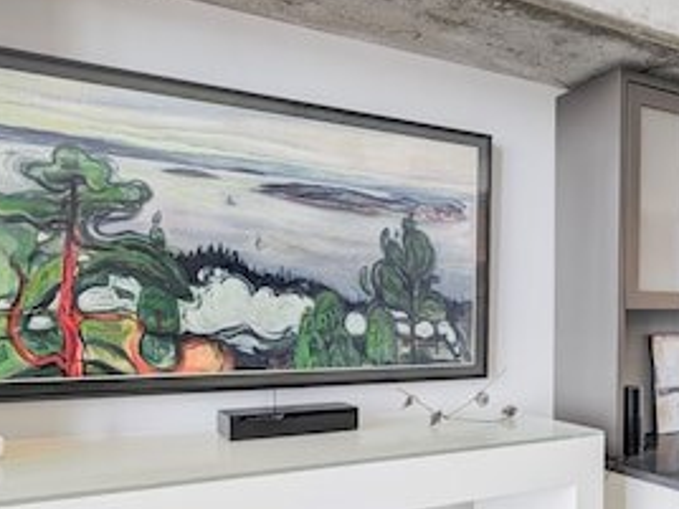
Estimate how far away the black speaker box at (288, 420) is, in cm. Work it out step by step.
Endpoints: (217, 426), (359, 416)
Actual size ≈ 39.5 cm
Apparent size = √((359 - 217)² + (426 - 416)²) = 142 px
Focal length ≈ 600 px
Depth = focal length · actual size / apparent size = 600 · 39.5 / 142 = 166.9 cm
